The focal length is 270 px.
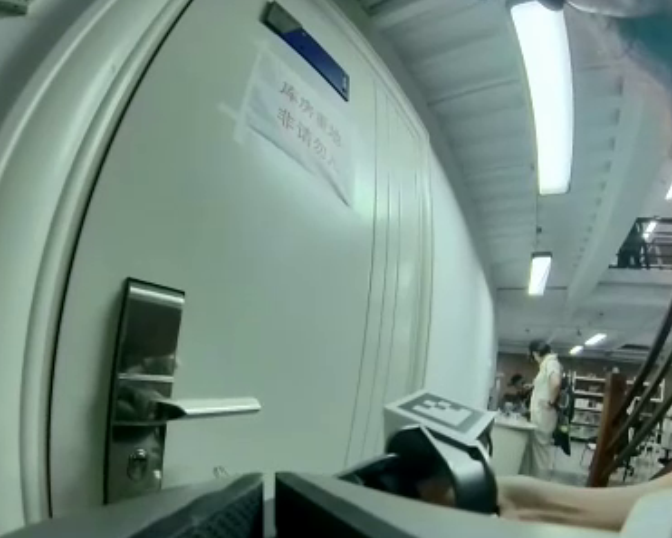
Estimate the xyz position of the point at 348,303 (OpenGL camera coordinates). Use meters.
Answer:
(0.027, -0.070, -0.569)

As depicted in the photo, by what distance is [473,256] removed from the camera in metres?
2.08

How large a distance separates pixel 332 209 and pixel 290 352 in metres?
0.29

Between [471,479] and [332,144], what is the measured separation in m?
0.61

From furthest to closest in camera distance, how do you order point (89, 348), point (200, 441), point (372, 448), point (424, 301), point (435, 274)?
point (435, 274) > point (424, 301) > point (372, 448) > point (200, 441) > point (89, 348)

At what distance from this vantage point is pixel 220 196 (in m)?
0.34

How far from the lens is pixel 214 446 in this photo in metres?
0.28

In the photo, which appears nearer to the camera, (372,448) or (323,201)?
(323,201)

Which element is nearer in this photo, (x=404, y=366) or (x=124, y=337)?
(x=124, y=337)

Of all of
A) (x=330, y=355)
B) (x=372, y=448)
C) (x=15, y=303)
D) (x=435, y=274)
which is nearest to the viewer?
(x=15, y=303)

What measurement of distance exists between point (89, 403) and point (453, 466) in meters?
0.31

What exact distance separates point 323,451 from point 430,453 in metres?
0.42

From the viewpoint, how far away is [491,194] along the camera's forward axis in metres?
2.21

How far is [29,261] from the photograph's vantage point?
0.494 ft

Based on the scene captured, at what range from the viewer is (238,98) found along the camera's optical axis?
39.5 centimetres

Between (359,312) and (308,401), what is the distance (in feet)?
0.76

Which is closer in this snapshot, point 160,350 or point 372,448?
point 160,350

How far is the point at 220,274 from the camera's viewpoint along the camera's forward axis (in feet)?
1.08

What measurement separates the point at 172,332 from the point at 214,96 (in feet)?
1.11

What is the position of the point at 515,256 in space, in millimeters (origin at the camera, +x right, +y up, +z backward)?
(2000, 217, -3012)

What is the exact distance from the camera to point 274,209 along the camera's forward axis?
1.396 ft

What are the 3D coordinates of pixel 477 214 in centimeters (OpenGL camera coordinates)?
(125.2, 51.1, -248.3)

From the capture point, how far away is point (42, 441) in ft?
0.41
